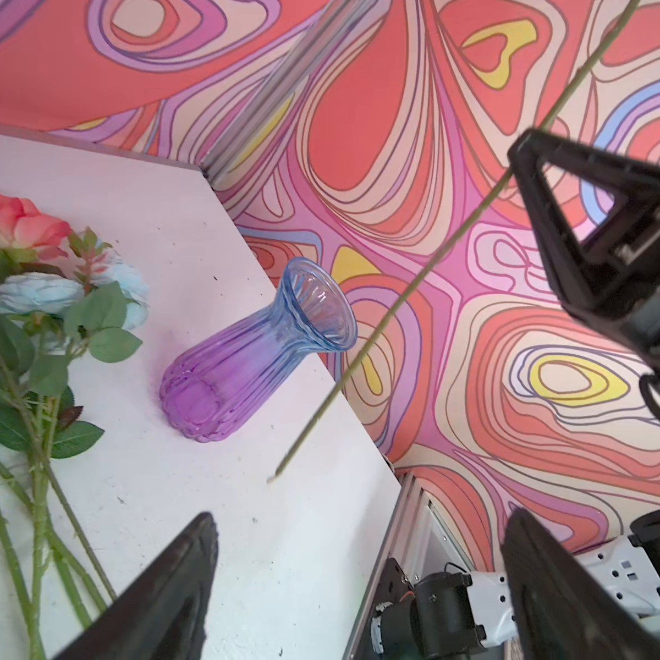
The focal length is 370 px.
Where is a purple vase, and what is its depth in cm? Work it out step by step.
Location: (217, 383)
Opposite edges: (176, 428), (339, 288)
Size in pixels = √((339 − 176)² + (428 − 288)²) = 215 px
Actual size ≈ 22.8 cm
Distance = focal length × actual size ÷ size in pixels = 370 × 22.8 ÷ 215 = 39.2 cm
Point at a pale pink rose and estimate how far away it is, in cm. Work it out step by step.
Location: (8, 223)
Opposite edges: (7, 248), (15, 197)
Size in pixels = √((15 − 7)² + (248 − 197)²) = 52 px
Actual size ≈ 4.5 cm
Distance = focal length × actual size ÷ size in pixels = 370 × 4.5 ÷ 52 = 32.0 cm
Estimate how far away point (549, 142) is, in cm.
17.1
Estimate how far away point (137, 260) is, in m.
0.50
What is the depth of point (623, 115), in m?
0.54
